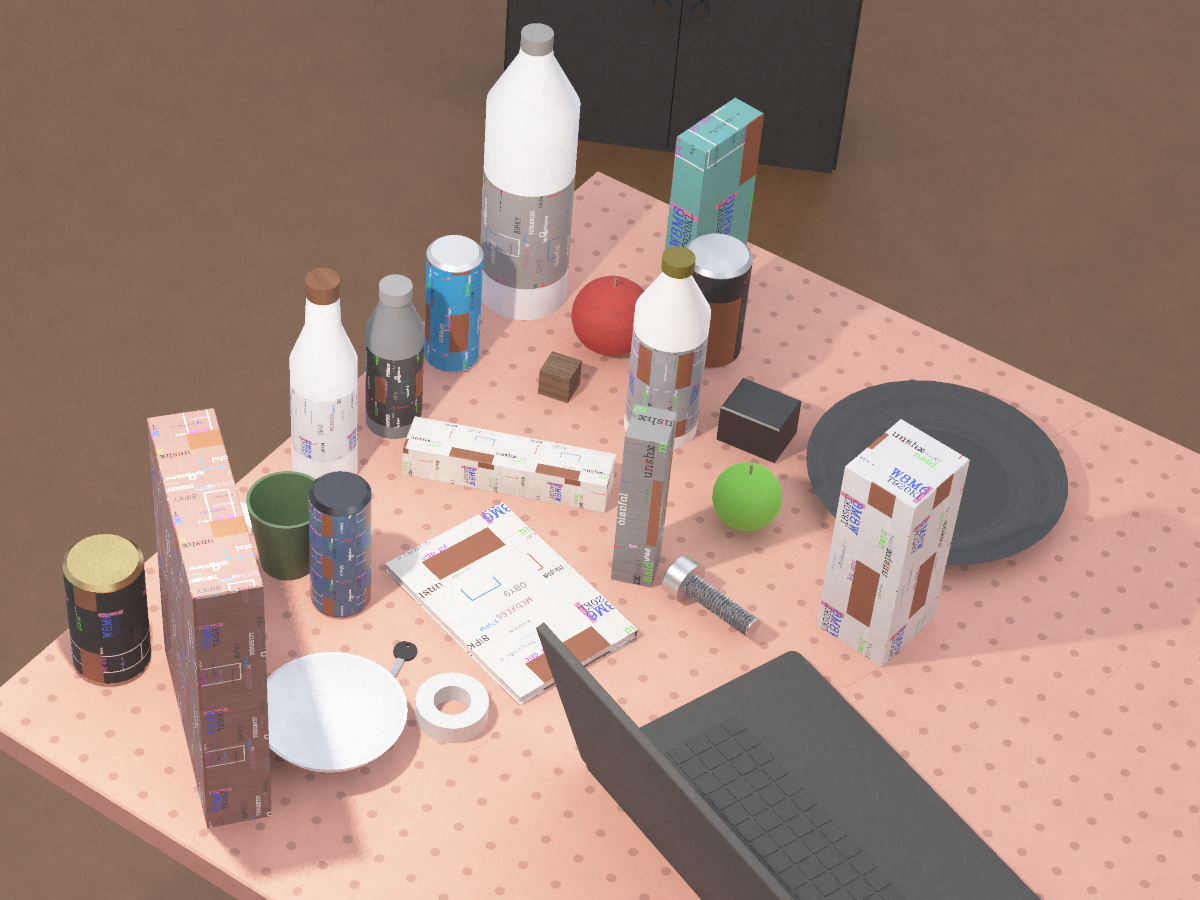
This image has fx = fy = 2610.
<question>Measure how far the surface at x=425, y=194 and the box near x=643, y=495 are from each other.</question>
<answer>~1.87 meters</answer>
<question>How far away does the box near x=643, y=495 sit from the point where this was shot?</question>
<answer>~2.25 meters</answer>
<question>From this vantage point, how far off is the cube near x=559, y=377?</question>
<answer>~2.47 meters</answer>
